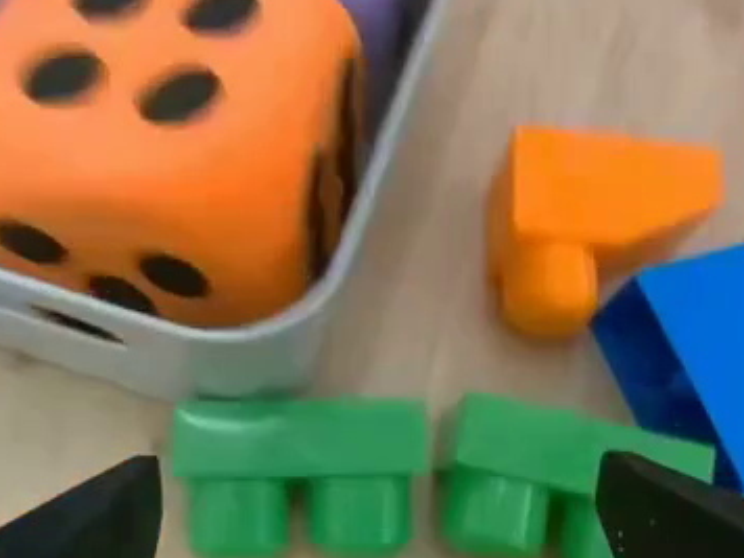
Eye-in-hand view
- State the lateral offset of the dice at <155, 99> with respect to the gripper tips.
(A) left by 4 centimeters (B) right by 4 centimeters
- (A) left by 4 centimeters
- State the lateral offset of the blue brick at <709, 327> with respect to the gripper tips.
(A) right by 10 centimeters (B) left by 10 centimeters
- (A) right by 10 centimeters
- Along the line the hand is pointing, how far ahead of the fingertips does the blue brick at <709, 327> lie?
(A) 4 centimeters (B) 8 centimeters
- (B) 8 centimeters
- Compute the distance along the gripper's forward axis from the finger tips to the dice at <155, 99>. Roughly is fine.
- 5 centimeters
